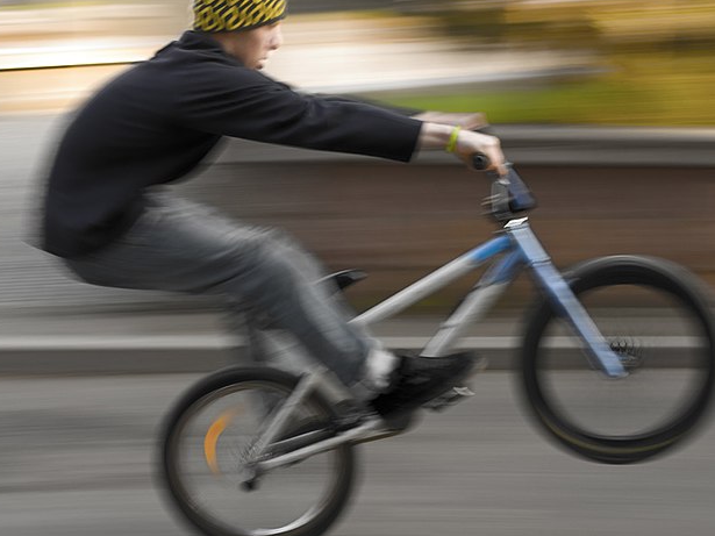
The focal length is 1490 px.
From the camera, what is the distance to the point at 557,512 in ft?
15.8

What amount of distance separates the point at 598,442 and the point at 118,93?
1.85m

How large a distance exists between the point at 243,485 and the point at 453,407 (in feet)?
5.42

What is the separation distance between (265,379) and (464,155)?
2.93 feet

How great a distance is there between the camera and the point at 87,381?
6.61 m

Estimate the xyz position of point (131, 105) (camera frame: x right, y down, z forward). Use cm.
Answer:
(-65, -47, 429)

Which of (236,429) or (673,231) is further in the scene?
(673,231)

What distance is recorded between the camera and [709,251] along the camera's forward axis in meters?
7.28

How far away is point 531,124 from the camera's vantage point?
7363 mm

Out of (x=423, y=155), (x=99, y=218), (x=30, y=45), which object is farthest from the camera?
(x=30, y=45)

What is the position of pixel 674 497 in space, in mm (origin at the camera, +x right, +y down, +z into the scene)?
(1043, 753, 4929)

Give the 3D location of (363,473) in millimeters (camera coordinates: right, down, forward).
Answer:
(21, 728, 5274)

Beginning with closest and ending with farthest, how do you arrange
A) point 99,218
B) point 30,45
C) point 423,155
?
point 99,218 → point 423,155 → point 30,45

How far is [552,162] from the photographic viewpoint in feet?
23.7

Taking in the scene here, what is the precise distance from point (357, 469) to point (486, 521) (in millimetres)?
483

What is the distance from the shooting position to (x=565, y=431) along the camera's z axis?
4741 mm

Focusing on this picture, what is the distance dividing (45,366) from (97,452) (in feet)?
3.86

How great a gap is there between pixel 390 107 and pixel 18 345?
286 cm

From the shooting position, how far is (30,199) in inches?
385

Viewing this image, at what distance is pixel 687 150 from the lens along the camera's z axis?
7209 millimetres

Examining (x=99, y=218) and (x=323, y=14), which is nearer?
(x=99, y=218)

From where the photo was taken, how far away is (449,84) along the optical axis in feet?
25.4
